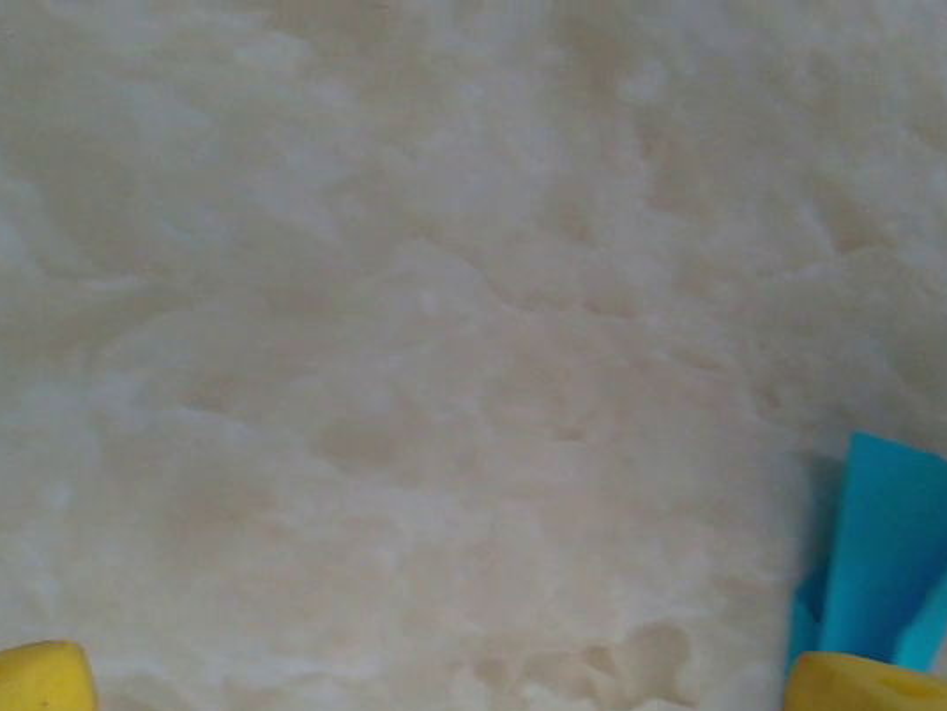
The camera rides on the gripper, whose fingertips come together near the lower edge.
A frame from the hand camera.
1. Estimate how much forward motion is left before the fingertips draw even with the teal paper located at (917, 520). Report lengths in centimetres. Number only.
14.1
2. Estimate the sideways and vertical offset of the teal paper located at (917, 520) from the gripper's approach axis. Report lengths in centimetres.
17.3 to the right, 6.6 down
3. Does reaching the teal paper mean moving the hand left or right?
right
